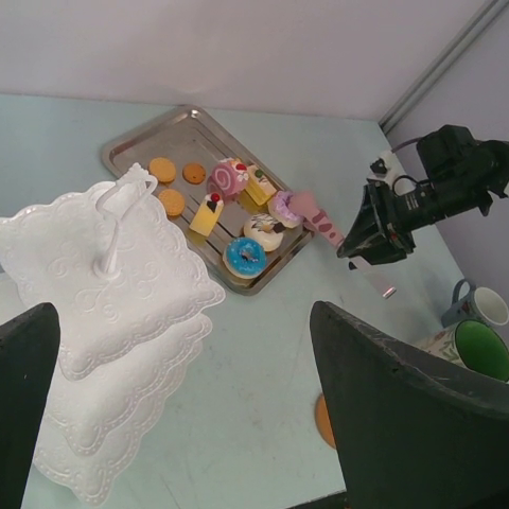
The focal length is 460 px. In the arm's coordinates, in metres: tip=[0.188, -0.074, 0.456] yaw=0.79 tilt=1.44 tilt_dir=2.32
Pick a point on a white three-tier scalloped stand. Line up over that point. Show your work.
White three-tier scalloped stand: at (95, 255)
Going straight down, the gripper lands at: (82, 449)
Gap right in the picture ≈ -0.014 m (measured parallel to the ground, though from here the point appears right of the landing spot)
Gap up in the picture ≈ 0.132 m
Picture right, in the arm's axes = (cos(yaw), sin(yaw)) = (cos(0.79), sin(0.79)) = (0.704, 0.710)
Picture up, in the arm's axes = (-sin(yaw), cos(yaw)) = (-0.710, 0.704)
Move = gap right × picture right + gap up × picture up = -0.014 × (0.704, 0.710) + 0.132 × (-0.710, 0.704) = (-0.104, 0.083) m
Goal = tip + move = (0.188, -0.074) + (-0.104, 0.083) = (0.084, 0.009) m
Distance to move = √((-0.104)² + 0.083²) = 0.133 m
Lined up before moving (within 0.02 m)? 0.133 ≥ 0.02, so no
